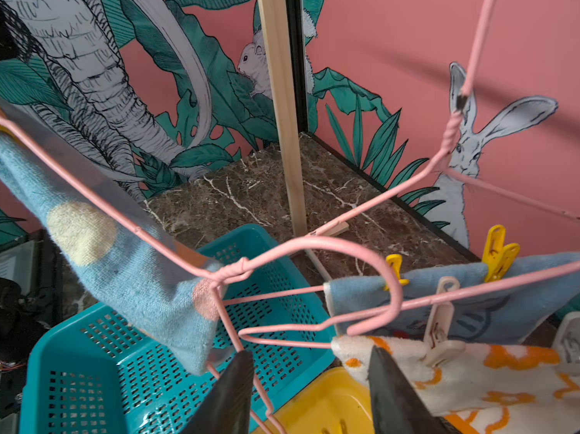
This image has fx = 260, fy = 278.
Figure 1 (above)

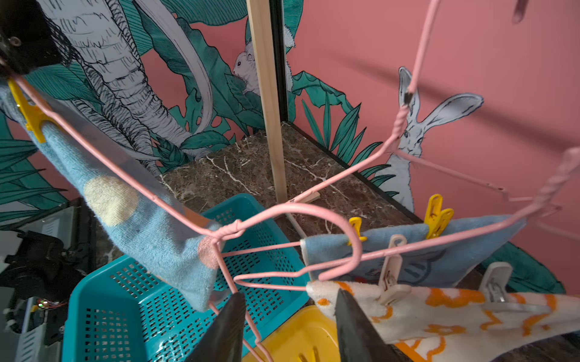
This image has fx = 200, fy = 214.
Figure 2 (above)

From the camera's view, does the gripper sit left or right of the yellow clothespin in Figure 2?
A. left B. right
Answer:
A
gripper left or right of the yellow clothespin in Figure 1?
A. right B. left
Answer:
B
